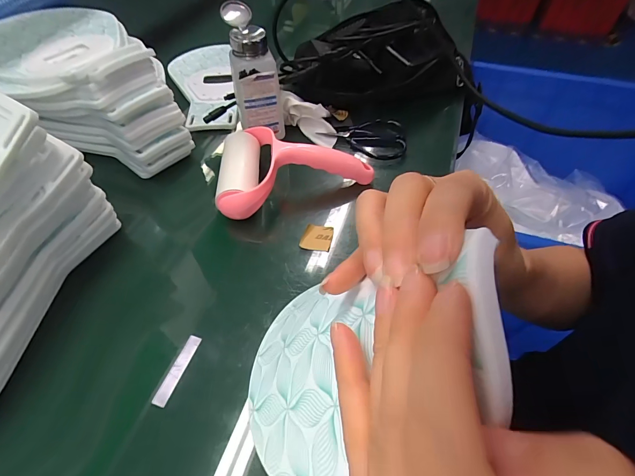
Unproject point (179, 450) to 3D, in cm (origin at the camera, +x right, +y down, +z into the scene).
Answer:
(-49.0, 75.2, 116.2)

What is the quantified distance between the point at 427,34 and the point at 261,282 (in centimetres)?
94.8

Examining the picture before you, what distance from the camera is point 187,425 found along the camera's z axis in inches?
47.27

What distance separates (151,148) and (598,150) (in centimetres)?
89.3

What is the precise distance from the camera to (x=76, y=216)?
297 millimetres

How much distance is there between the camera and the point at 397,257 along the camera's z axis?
117mm

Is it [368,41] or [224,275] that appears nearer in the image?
[368,41]

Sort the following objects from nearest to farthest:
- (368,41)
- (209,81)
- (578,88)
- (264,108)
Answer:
(264,108), (368,41), (209,81), (578,88)

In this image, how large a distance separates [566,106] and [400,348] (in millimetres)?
857

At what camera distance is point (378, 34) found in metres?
0.458

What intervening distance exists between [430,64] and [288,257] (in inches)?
32.80

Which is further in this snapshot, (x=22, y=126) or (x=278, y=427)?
(x=22, y=126)

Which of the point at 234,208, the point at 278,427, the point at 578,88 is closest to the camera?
the point at 278,427

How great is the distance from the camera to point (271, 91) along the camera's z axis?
392 millimetres

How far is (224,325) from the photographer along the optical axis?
1.236 m

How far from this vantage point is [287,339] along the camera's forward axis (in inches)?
7.62

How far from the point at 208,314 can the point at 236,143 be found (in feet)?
3.109

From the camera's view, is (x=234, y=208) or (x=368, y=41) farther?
(x=368, y=41)

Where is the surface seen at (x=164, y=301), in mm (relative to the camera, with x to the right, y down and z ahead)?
(-205, 85, 439)

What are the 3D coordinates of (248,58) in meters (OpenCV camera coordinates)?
(-0.077, -0.199, 0.363)

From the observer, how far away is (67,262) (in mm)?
308

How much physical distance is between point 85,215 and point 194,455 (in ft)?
3.953

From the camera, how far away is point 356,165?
38.1 centimetres
